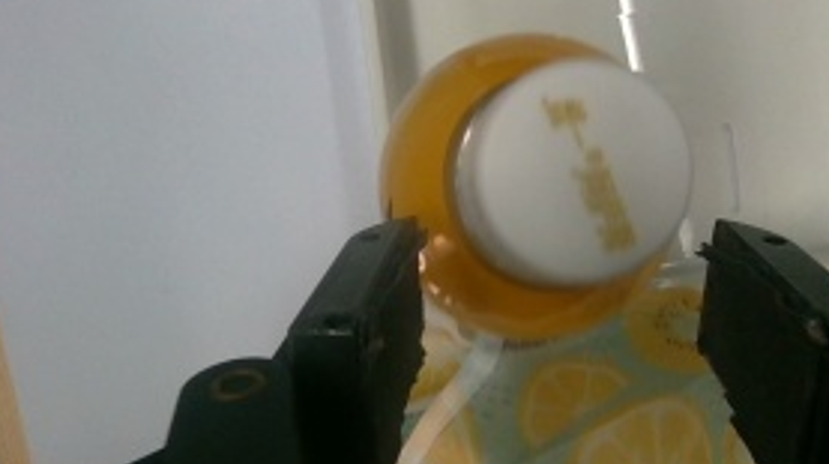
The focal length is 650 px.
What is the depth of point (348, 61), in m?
0.243
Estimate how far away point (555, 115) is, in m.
0.128
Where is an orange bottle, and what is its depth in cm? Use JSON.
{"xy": [537, 169], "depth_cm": 12.8}
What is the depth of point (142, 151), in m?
0.235
